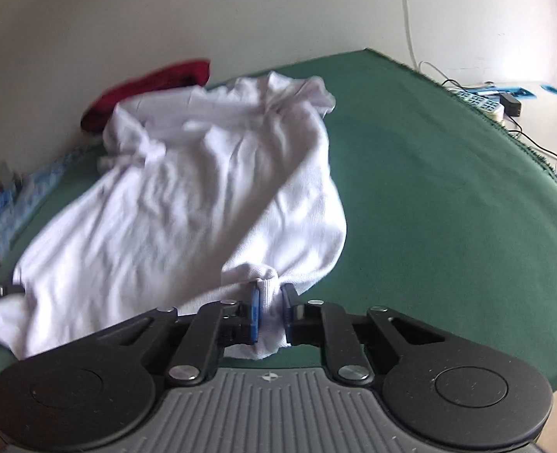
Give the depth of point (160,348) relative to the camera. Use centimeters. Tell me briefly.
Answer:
The camera sees point (160,348) at a depth of 6.9 centimeters.
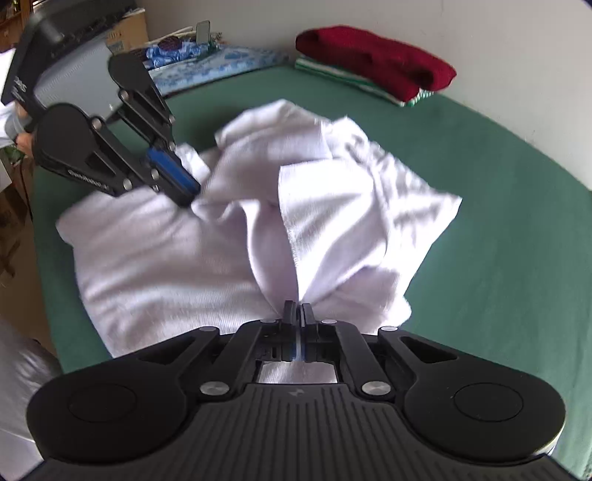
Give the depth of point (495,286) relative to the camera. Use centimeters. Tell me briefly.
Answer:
The camera sees point (495,286) at a depth of 19.7 centimeters.
